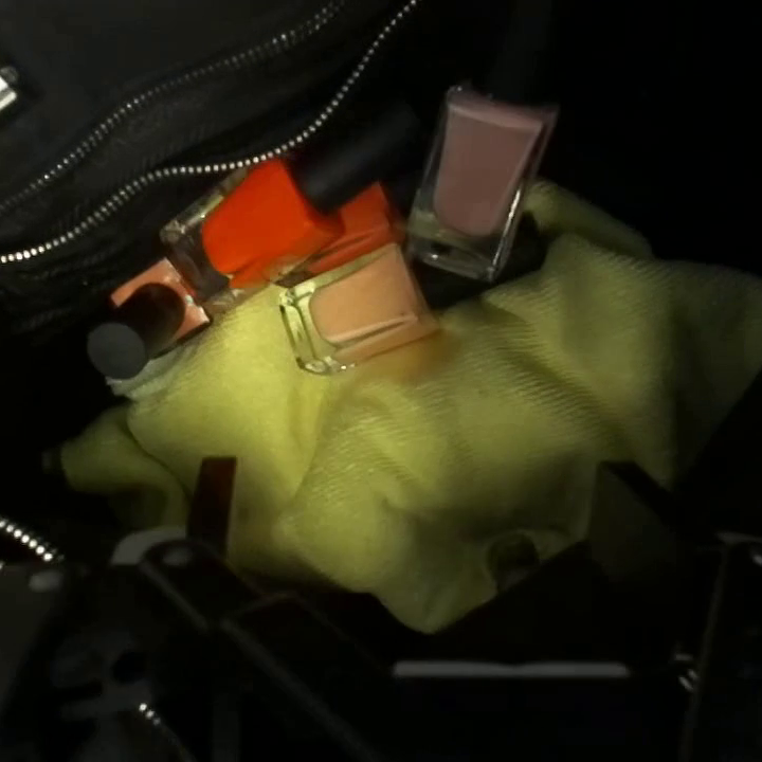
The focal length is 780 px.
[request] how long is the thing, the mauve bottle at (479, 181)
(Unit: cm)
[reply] Maybe 4.6 centimeters.
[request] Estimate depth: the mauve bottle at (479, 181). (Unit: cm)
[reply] Roughly 19.4 centimeters from the viewpoint.
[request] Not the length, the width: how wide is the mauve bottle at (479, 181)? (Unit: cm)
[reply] I'd say 2.5 centimeters.
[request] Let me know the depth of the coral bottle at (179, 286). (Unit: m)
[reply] The camera is 0.229 meters from the coral bottle at (179, 286).
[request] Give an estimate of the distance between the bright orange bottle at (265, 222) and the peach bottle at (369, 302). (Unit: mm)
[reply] 45 millimeters or so.
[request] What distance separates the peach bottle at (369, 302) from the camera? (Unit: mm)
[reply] About 235 millimeters.
